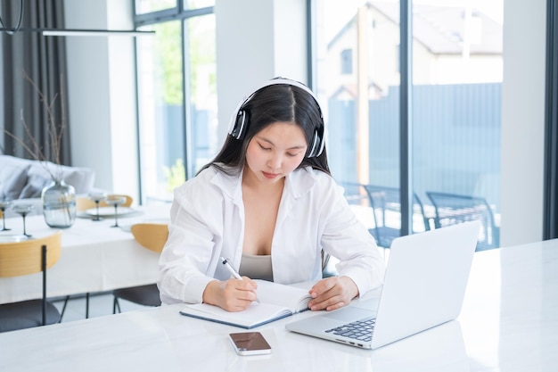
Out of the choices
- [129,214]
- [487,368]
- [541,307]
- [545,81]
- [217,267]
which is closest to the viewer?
[487,368]

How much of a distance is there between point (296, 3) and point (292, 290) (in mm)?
3781

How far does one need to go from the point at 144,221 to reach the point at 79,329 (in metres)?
2.31

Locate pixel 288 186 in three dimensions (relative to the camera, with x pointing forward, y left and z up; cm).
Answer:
(218, -3, 0)

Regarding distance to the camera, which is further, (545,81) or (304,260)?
(545,81)

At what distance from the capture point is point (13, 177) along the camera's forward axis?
21.8 feet

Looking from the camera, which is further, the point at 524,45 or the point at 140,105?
the point at 140,105

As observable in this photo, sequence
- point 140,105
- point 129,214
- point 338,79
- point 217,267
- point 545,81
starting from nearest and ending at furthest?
1. point 217,267
2. point 545,81
3. point 129,214
4. point 338,79
5. point 140,105

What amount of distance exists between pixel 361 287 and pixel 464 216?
2561mm

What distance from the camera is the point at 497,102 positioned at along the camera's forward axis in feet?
13.2

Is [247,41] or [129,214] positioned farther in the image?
[247,41]

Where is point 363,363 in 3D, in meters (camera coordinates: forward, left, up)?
(1.38, -0.16, -0.33)

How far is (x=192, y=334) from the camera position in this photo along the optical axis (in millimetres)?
1581

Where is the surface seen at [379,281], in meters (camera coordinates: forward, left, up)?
(2.03, -0.27, -0.26)

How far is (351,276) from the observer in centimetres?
191

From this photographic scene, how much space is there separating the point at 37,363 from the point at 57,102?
6970 millimetres

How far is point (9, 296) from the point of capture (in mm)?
3188

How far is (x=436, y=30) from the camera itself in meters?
4.41

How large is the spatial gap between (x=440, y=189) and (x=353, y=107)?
0.94 m

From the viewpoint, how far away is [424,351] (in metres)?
1.46

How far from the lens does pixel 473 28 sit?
4.16 metres

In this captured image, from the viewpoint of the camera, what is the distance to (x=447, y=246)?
5.17ft

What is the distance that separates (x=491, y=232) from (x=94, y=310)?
260 centimetres
